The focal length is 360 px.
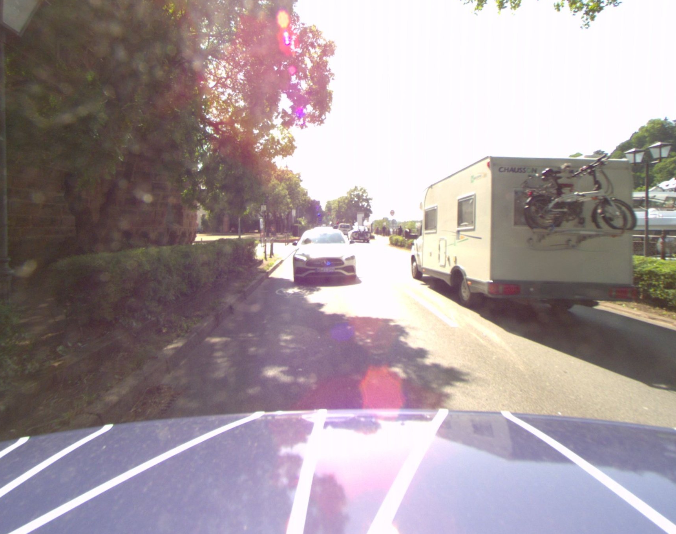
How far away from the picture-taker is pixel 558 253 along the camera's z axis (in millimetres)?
4775

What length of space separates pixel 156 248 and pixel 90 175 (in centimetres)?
1266

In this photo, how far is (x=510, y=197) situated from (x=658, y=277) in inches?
83.4

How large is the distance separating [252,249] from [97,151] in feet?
26.1

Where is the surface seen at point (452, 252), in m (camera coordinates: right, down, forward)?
(2.20, -0.31, 7.08)

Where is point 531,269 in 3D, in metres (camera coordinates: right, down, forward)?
(2.47, 0.01, 4.74)

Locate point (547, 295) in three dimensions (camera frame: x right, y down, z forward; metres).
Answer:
(2.66, 0.34, 4.76)

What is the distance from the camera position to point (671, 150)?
10.1 m

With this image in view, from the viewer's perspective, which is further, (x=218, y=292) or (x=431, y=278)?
(x=431, y=278)

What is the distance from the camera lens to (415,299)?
26.9ft

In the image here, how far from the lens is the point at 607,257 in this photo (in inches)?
190

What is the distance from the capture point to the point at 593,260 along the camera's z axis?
15.8 feet

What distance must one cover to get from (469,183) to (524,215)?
5.72ft

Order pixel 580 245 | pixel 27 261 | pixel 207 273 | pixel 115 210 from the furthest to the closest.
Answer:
1. pixel 115 210
2. pixel 27 261
3. pixel 207 273
4. pixel 580 245

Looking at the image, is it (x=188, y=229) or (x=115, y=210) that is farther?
(x=188, y=229)

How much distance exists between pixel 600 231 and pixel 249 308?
19.9 ft

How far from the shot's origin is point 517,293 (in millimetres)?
4764

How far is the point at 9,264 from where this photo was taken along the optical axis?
8.79 metres

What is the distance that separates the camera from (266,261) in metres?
15.1

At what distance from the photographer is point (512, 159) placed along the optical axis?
4818 millimetres

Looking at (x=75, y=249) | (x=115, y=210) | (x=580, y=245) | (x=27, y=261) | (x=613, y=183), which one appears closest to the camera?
(x=580, y=245)

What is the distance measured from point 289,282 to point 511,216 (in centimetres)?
701

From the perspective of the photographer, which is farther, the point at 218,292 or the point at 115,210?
the point at 115,210
